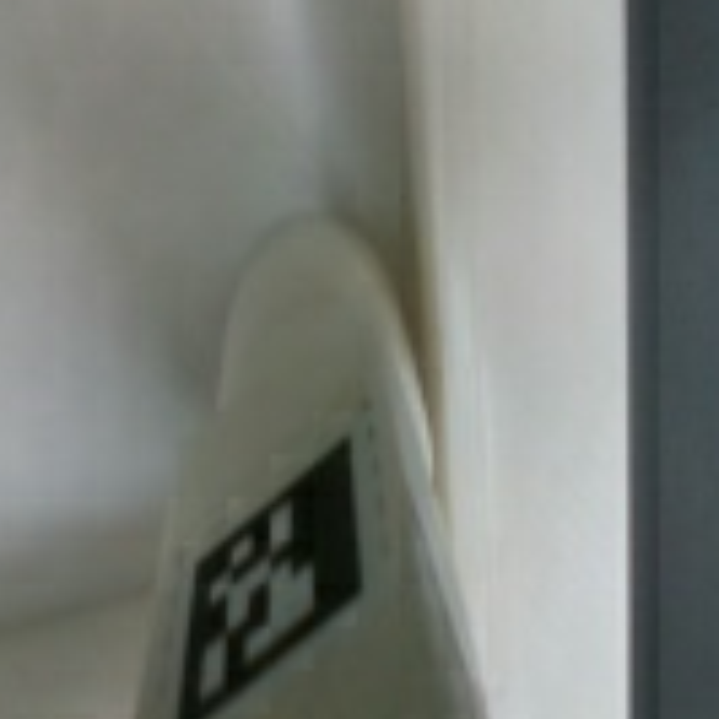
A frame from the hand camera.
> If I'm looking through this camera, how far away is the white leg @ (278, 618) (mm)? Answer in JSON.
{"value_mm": 84}
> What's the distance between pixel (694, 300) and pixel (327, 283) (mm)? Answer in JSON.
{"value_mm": 71}
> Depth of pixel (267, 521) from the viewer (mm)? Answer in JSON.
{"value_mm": 97}
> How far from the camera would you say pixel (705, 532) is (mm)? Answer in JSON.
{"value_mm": 170}
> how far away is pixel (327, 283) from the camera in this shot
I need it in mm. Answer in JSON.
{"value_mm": 134}
